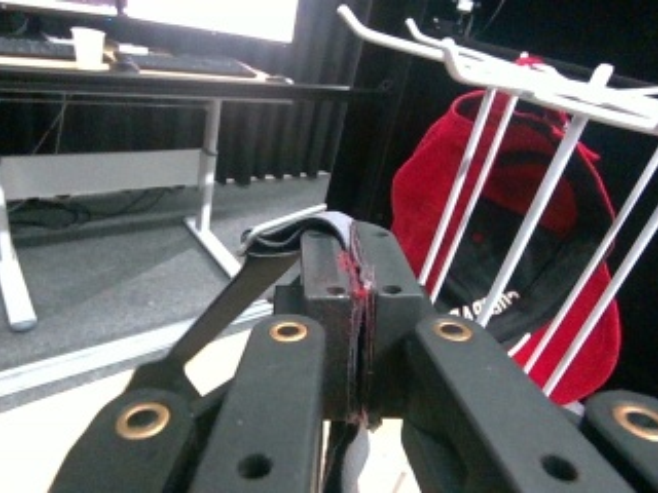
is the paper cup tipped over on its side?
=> No, it's upright.
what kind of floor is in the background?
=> Grey carpet.
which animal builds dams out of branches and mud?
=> The beaver.
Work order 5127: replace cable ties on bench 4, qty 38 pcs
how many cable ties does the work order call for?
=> The work order calls for 38 pcs.
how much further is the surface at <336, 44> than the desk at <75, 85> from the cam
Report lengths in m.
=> 1.46 meters
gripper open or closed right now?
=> Closed.
